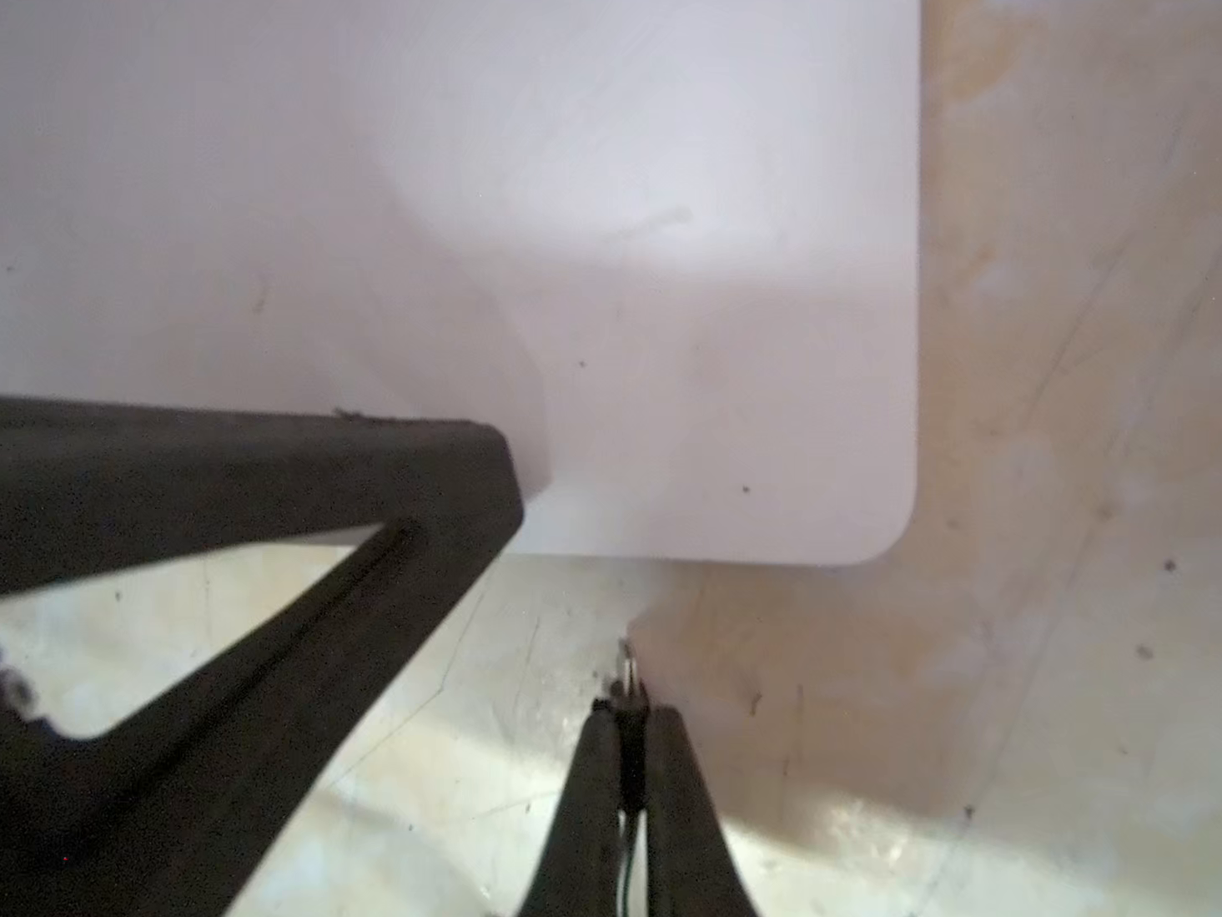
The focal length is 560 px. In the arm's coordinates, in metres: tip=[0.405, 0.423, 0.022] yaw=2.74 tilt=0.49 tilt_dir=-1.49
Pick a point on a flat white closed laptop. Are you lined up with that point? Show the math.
Flat white closed laptop: pixel (429, 208)
Going straight down, the gripper lands at: (631, 759)
Offset right in the image ≈ -0.028 m
Offset up in the image ≈ 0.084 m
Image right, in the arm's axes = (cos(yaw), sin(yaw)) = (cos(2.74), sin(2.74)) = (-0.920, 0.391)
Image up, in the arm's axes = (-sin(yaw), cos(yaw)) = (-0.391, -0.920)
Move = offset right × image right + offset up × image up = -0.028 × (-0.920, 0.391) + 0.084 × (-0.391, -0.920) = (-0.007, -0.088) m
New position = tip + move = (0.405, 0.423) + (-0.007, -0.088) = (0.398, 0.335) m
Length of the move = √((-0.007)² + (-0.088)²) = 0.088 m
Lined up (within 0.02 m)? 0.088 ≥ 0.02, so no
